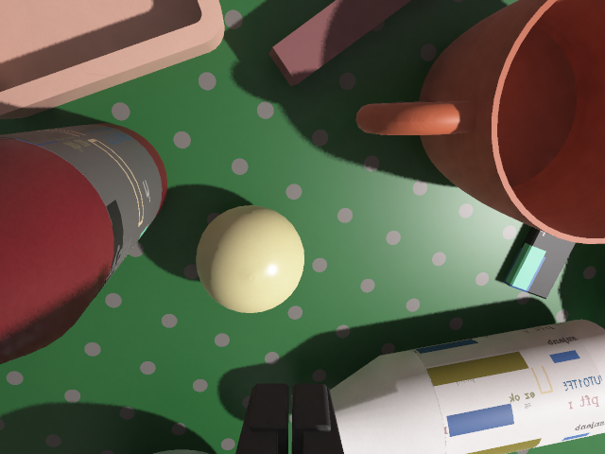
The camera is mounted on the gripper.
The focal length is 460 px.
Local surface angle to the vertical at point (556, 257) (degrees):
90
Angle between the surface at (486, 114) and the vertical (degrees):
0
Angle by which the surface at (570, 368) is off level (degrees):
48
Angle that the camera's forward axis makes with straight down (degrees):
17
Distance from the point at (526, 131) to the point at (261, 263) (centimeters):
13.1
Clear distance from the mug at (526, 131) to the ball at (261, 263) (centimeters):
4.5
